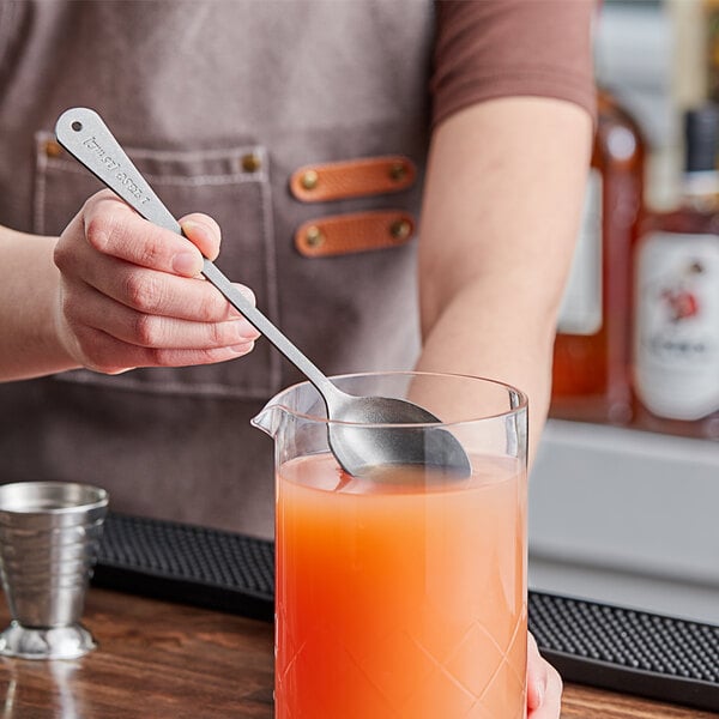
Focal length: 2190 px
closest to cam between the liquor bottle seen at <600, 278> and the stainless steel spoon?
stainless steel spoon

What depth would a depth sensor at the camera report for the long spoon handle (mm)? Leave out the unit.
817

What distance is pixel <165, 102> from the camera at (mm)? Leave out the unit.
1186

